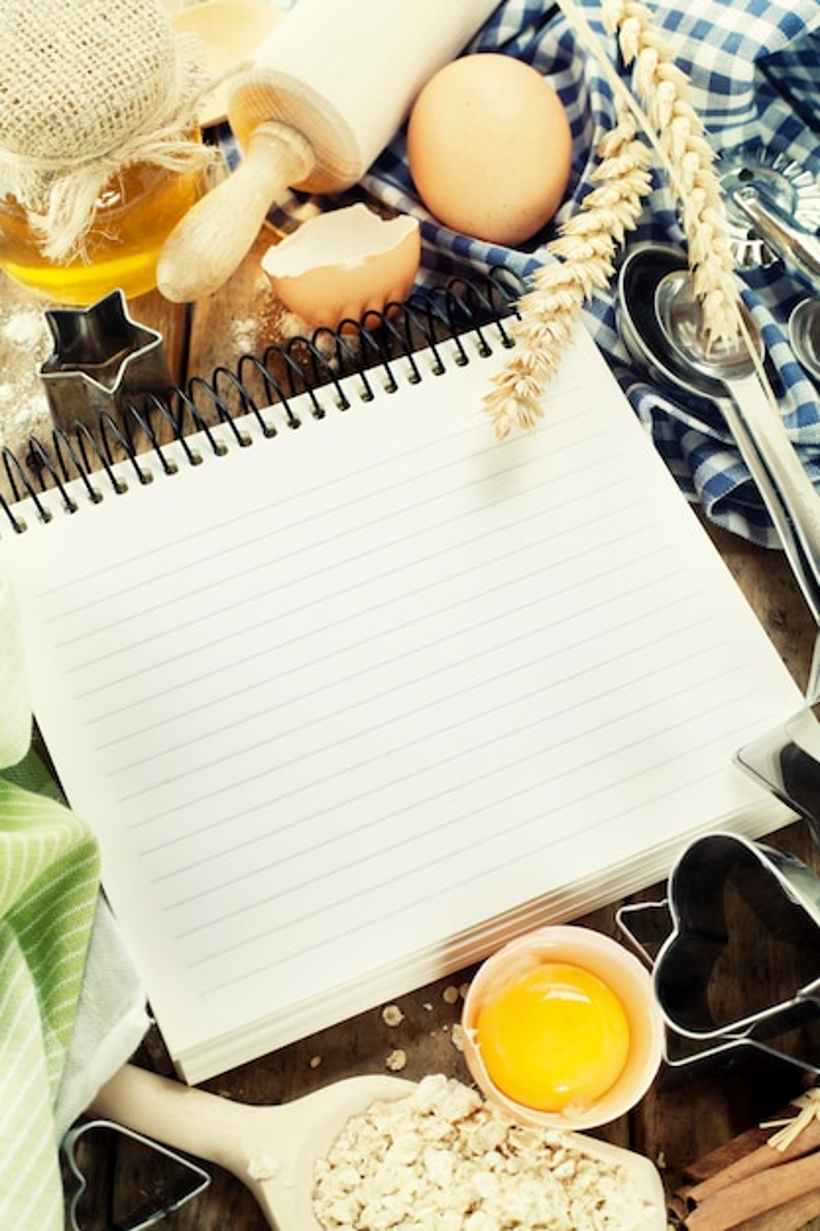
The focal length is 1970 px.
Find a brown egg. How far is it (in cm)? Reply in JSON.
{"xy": [490, 148], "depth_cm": 53.1}
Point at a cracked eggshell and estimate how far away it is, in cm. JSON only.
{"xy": [345, 264], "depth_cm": 51.9}
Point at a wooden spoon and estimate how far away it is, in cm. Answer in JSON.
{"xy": [293, 1139], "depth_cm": 47.7}
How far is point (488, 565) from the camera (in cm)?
52.0
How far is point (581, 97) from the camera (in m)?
0.567
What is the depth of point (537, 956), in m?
0.491
